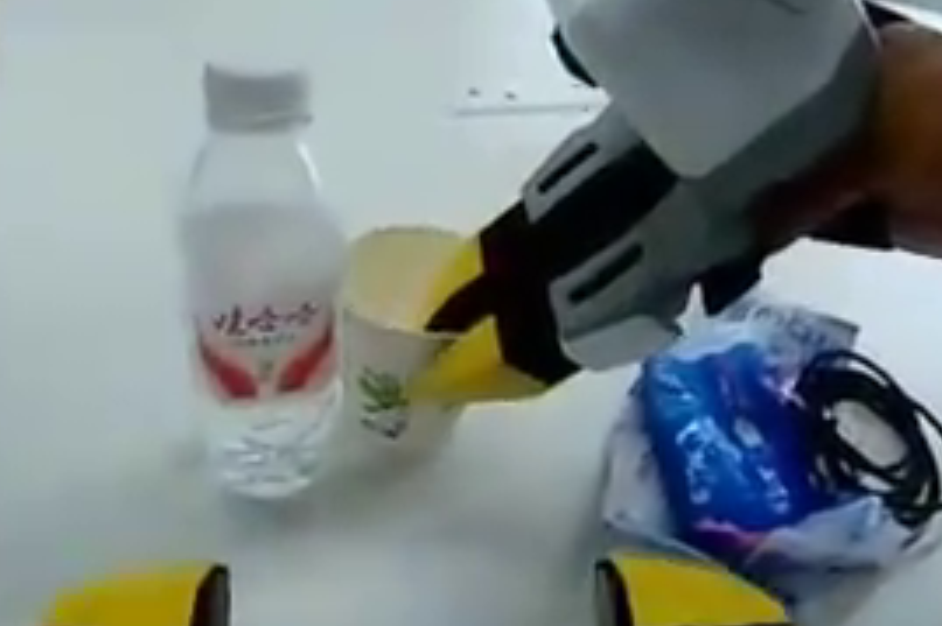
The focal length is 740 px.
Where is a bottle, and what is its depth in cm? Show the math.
Pixel: (264, 250)
Edges: (187, 281), (337, 281)
Size in the image = 337 - 187 = 150 px
True size ≈ 4.8 cm
Depth = focal length * true size / size in the image = 740 * 4.8 / 150 = 23.7 cm
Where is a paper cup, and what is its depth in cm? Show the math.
Pixel: (397, 267)
Edges: (395, 453), (404, 229)
Size in the image = sqrt((404 - 395)^2 + (453 - 229)^2) = 224 px
True size ≈ 9.4 cm
Depth = focal length * true size / size in the image = 740 * 9.4 / 224 = 31.1 cm
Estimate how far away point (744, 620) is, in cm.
7.5
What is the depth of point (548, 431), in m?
0.331
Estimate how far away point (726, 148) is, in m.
0.165
